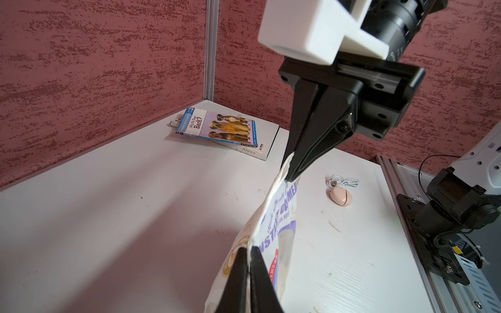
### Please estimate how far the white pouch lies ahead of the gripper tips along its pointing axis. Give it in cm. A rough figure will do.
3 centimetres

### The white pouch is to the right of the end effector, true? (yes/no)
yes

